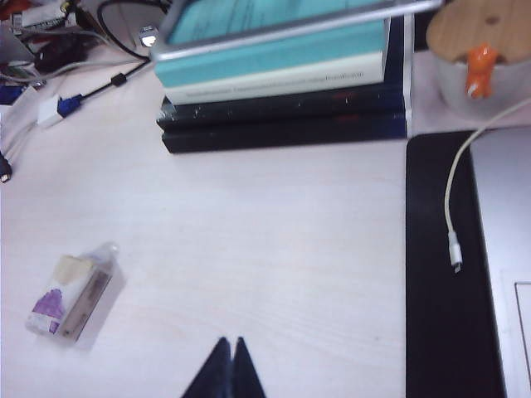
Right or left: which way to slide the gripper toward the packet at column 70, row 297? Left
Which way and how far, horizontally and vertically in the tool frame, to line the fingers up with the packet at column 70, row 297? Left: 193 millimeters, down: 200 millimeters
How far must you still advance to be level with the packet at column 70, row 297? 203 millimeters
